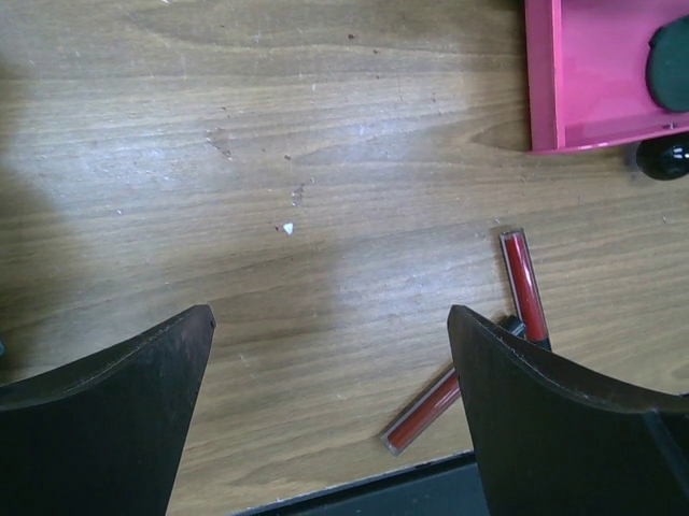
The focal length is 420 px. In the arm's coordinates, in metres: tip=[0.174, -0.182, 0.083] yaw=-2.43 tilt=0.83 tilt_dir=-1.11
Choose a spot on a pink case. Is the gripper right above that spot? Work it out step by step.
Pink case: pixel (589, 48)
Spot straight below the gripper: (299, 289)
Offset right in the image ~ 0.160 m
Offset up in the image ~ 0.131 m
Image right, in the arm's axes = (cos(yaw), sin(yaw)) = (cos(-2.43), sin(-2.43)) = (-0.757, -0.653)
Image up, in the arm's axes = (-sin(yaw), cos(yaw)) = (0.653, -0.757)
Move = offset right * image right + offset up * image up = 0.160 * (-0.757, -0.653) + 0.131 * (0.653, -0.757) = (-0.036, -0.204) m
New position = tip + move = (0.174, -0.182) + (-0.036, -0.204) = (0.138, -0.386) m
Length of the move = sqrt((-0.036)**2 + (-0.204)**2) = 0.207 m
Lined up (within 0.02 m)? 0.207 >= 0.02, so no
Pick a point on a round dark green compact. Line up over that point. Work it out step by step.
Round dark green compact: pixel (669, 59)
Spot straight below the gripper: (299, 289)
Offset right in the image ~ 0.210 m
Offset up in the image ~ 0.127 m
Image right, in the arm's axes = (cos(yaw), sin(yaw)) = (cos(-2.43), sin(-2.43)) = (-0.757, -0.653)
Image up, in the arm's axes = (-sin(yaw), cos(yaw)) = (0.653, -0.757)
Move = offset right * image right + offset up * image up = 0.210 * (-0.757, -0.653) + 0.127 * (0.653, -0.757) = (-0.076, -0.233) m
New position = tip + move = (0.174, -0.182) + (-0.076, -0.233) = (0.098, -0.415) m
Length of the move = sqrt((-0.076)**2 + (-0.233)**2) = 0.245 m
Lined up before the move (within 0.02 m)? 0.245 >= 0.02, so no
